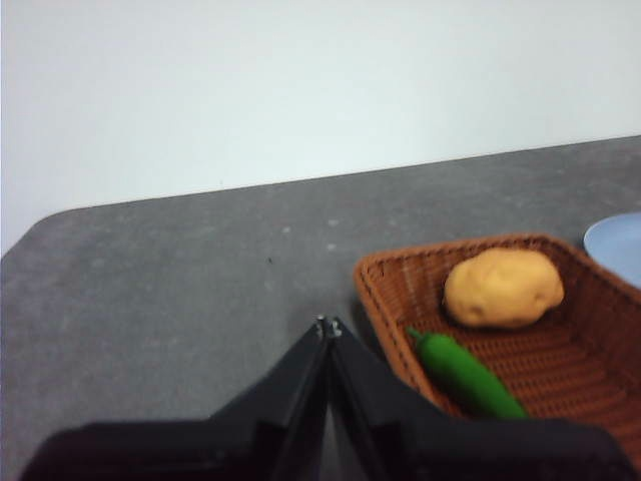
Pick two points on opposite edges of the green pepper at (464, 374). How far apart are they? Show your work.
Actual size ≈ 3.2 cm
Endpoints: (448, 394), (478, 360)
Apparent size = √((478 - 448)² + (394 - 360)²) = 45 px
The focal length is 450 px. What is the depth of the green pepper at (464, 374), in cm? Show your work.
Depth = focal length × actual size / apparent size = 450 × 3.2 / 45 = 32.0 cm
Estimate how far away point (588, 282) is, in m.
0.369
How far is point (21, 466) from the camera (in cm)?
30.9
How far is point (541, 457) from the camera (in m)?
0.052
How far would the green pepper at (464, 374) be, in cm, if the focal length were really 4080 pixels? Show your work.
Depth = focal length × actual size / apparent size = 4080 × 3.2 / 45 = 290.1 cm
